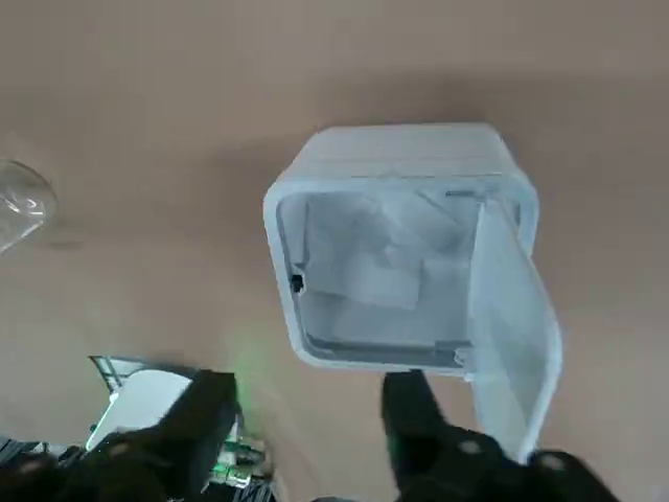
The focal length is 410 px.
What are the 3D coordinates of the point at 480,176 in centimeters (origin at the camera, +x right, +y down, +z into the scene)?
(7.3, -4.0, 20.5)

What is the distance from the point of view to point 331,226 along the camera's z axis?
30.8cm

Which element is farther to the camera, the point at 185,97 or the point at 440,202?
the point at 185,97

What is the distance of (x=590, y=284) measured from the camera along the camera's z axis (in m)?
0.364

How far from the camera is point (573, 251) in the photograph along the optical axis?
34.8 centimetres

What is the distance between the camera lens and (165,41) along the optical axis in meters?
0.306

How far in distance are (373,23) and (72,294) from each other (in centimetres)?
45.7

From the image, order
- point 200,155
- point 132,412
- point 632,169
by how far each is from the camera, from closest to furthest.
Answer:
point 632,169 → point 200,155 → point 132,412

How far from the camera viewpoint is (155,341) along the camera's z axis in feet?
1.686

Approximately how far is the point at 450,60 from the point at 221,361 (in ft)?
1.392

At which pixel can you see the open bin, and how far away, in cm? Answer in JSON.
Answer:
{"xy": [402, 267], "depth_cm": 31.1}

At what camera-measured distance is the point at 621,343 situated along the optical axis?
396 mm

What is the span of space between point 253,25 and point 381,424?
47.4 centimetres

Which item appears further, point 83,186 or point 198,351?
point 198,351

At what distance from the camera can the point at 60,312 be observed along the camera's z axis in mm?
513

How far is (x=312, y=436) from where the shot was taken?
0.579 metres

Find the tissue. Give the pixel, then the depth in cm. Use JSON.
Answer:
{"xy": [366, 260], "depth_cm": 31.7}

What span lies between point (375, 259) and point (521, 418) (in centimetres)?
17.2

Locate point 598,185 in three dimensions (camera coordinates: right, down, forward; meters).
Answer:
(0.204, -0.054, 0.314)
